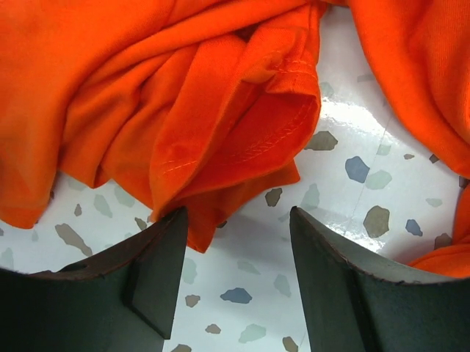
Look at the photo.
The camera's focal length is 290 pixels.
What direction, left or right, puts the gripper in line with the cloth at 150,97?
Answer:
left
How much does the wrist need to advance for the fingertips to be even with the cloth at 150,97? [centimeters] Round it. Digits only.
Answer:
3
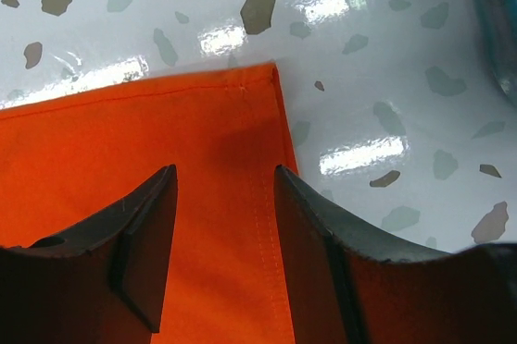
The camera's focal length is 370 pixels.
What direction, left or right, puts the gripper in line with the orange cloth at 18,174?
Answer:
left
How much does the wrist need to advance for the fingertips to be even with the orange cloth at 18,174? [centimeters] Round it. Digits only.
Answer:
2
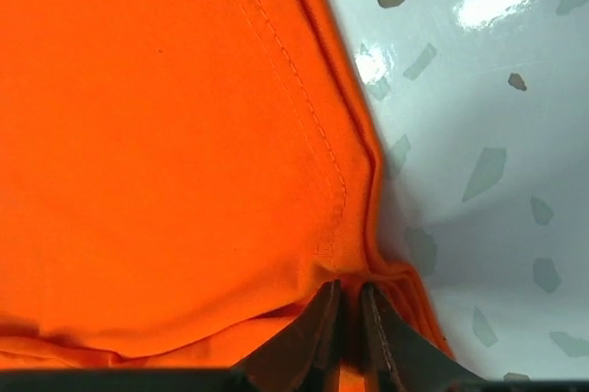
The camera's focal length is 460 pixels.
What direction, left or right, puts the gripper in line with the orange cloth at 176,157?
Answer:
left
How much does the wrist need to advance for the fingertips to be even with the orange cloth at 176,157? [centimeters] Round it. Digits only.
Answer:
5
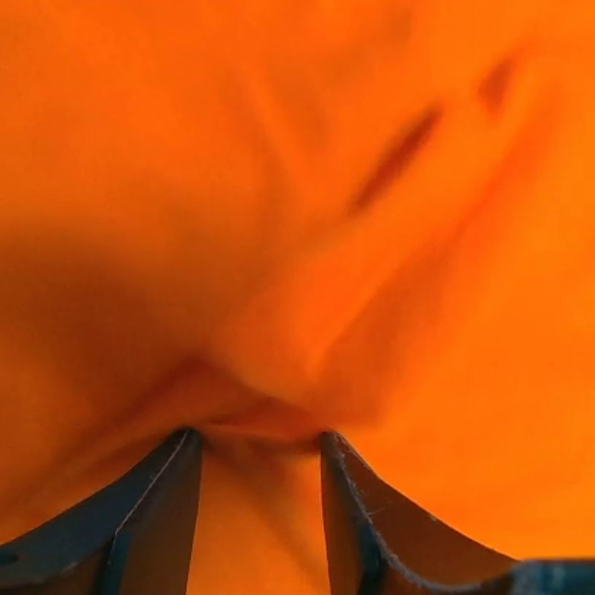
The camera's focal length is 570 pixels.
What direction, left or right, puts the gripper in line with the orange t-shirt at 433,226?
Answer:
right
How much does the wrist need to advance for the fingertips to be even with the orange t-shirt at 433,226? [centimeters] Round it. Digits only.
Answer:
3
